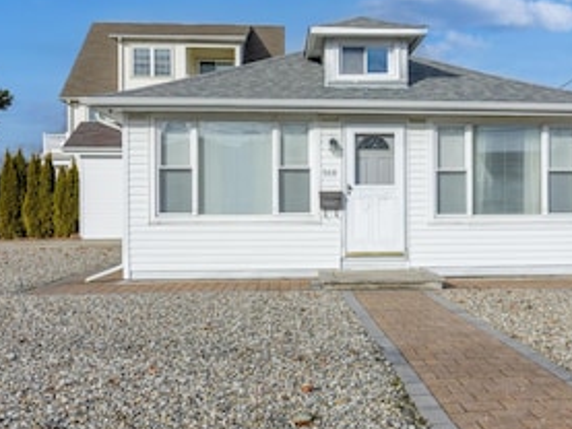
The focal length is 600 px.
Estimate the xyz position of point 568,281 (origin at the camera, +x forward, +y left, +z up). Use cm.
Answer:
(926, -455, -107)

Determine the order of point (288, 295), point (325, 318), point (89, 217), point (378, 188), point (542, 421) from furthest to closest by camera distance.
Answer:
point (89, 217) > point (378, 188) > point (288, 295) > point (325, 318) > point (542, 421)

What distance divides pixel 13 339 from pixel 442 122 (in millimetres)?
6794

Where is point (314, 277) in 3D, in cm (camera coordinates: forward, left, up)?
(957, -49, -100)

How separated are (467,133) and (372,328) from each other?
4723mm

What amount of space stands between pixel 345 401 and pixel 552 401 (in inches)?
53.9

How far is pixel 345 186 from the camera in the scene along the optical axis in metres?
9.54

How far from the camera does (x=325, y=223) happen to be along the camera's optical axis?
31.6ft

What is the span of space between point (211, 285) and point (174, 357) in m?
4.07

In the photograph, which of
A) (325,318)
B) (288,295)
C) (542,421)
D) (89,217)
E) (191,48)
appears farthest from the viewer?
(191,48)

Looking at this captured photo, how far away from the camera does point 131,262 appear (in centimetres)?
965

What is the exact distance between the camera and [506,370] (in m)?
4.56

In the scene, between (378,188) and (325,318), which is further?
(378,188)

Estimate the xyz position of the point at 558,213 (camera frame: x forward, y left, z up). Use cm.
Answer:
(964, -456, 2)

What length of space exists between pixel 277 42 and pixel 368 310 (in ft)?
75.8

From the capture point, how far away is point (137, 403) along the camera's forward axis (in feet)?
13.1

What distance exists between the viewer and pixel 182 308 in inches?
290

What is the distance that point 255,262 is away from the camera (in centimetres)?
969

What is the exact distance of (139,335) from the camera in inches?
237

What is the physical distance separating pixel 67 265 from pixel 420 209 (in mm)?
7169

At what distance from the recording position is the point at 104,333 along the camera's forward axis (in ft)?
20.1

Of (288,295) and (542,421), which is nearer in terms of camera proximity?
(542,421)

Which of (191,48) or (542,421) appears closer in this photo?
(542,421)
